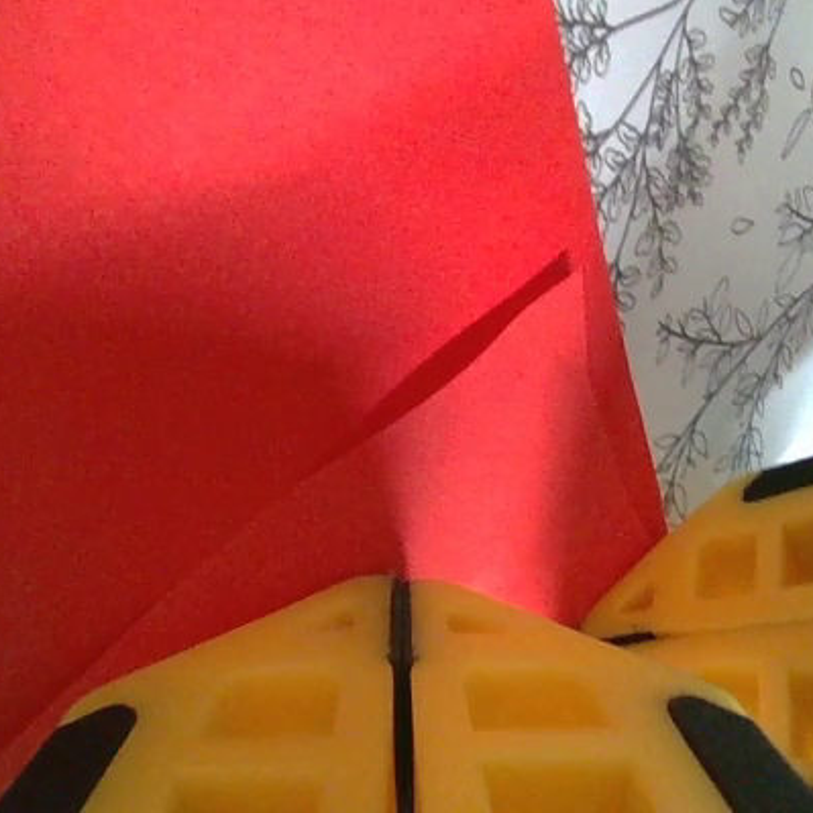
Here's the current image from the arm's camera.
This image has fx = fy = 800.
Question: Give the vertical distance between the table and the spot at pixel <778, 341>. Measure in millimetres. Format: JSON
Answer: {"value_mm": 0}

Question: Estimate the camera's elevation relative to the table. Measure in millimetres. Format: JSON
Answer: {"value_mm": 70}

